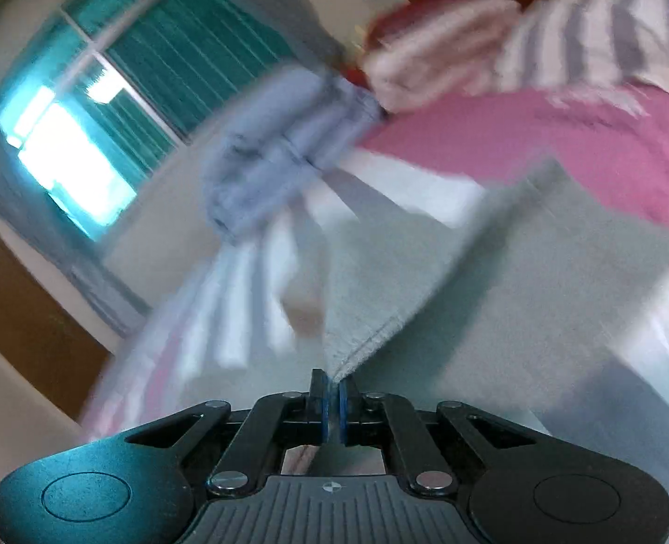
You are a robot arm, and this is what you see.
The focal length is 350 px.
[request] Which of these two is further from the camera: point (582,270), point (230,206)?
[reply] Point (230,206)
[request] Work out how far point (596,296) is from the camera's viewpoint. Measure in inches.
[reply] Roughly 5.6 inches
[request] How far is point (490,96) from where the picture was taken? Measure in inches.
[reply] Roughly 19.1 inches
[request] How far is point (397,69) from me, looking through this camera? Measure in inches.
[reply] Roughly 27.5 inches
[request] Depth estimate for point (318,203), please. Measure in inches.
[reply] Roughly 24.4 inches
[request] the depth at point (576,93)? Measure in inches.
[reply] Roughly 12.1 inches
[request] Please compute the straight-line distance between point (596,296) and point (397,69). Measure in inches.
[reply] Roughly 28.9 inches
